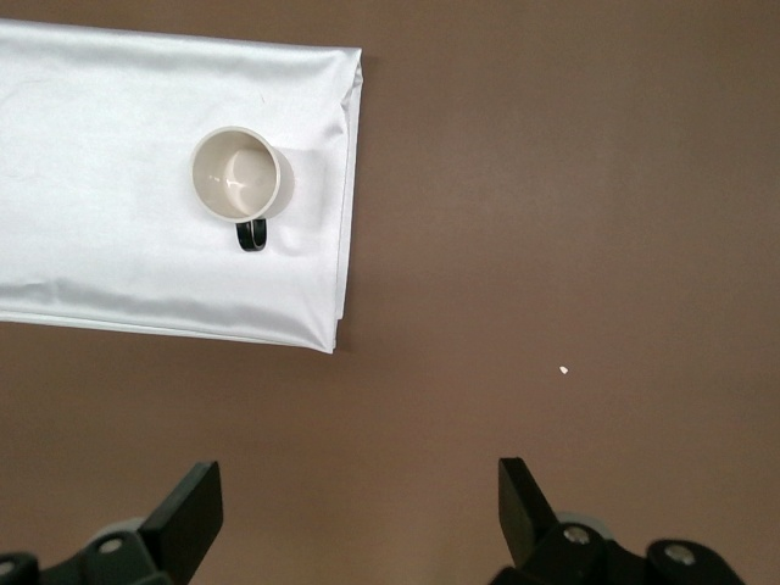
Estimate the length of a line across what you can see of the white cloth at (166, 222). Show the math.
True size ≈ 34.6 cm
Edges: (158, 333), (182, 36)
Apparent size = sqrt((182 - 158)^2 + (333 - 36)^2) = 298 px
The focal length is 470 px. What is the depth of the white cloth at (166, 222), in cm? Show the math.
Distance = focal length * true size / apparent size = 470 * 34.6 / 298 = 54.6 cm
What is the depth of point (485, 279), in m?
0.570
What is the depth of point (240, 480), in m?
0.615
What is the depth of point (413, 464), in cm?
60.6
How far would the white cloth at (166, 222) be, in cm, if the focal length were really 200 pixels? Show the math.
Distance = focal length * true size / apparent size = 200 * 34.6 / 298 = 23.2 cm
